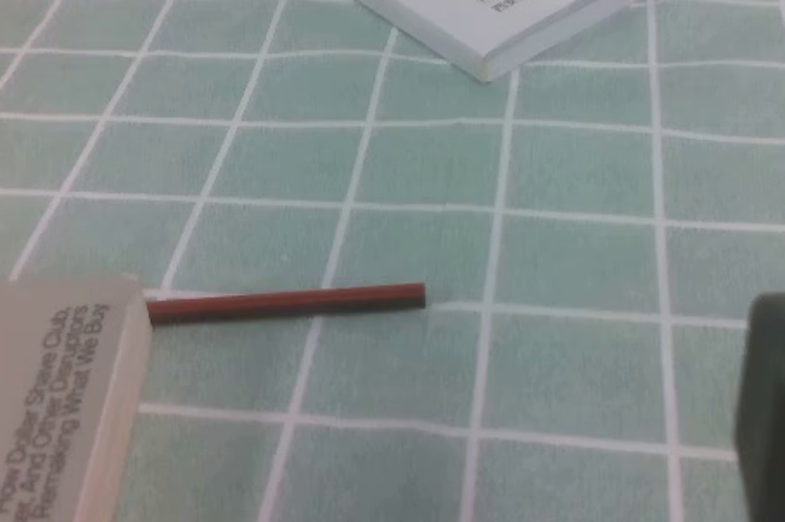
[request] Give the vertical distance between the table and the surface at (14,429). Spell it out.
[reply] twenty-four millimetres
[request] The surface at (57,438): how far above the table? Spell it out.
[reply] twenty-four millimetres
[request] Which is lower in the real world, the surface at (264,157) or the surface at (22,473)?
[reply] the surface at (264,157)
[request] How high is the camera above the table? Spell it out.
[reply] two hundred twenty-three millimetres
